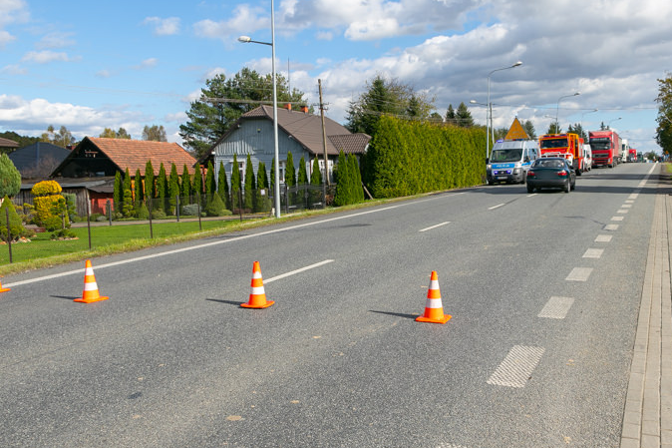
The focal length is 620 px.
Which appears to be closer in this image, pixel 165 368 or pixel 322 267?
pixel 165 368

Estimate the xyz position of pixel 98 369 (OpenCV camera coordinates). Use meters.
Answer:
(-2.01, 1.23, 5.36)

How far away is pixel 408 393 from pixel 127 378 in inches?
89.9

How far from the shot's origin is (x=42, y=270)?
1136 centimetres

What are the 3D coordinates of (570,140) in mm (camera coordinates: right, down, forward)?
(16539, -5903, 42894)

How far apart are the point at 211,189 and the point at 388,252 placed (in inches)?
1462

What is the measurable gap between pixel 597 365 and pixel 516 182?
35.8 metres

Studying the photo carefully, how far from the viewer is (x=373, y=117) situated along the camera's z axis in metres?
79.5

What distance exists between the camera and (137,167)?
181 ft

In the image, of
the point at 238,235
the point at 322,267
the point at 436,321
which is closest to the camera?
the point at 436,321

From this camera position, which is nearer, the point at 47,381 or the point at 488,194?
the point at 47,381

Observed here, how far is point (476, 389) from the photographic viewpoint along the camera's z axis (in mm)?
4709

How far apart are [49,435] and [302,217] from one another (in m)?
17.7

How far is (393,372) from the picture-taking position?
5133mm

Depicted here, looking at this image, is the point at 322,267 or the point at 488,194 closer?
the point at 322,267

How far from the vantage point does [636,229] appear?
1436 centimetres

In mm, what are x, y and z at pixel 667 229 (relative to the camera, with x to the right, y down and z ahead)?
(7786, 140, 14204)

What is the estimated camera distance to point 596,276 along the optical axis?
9081 millimetres

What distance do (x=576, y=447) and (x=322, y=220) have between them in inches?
656

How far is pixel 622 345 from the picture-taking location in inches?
228

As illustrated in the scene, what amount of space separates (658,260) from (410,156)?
2417 cm

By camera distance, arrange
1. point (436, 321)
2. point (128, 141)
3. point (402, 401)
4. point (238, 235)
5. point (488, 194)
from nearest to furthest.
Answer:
1. point (402, 401)
2. point (436, 321)
3. point (238, 235)
4. point (488, 194)
5. point (128, 141)

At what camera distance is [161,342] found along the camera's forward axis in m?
6.17
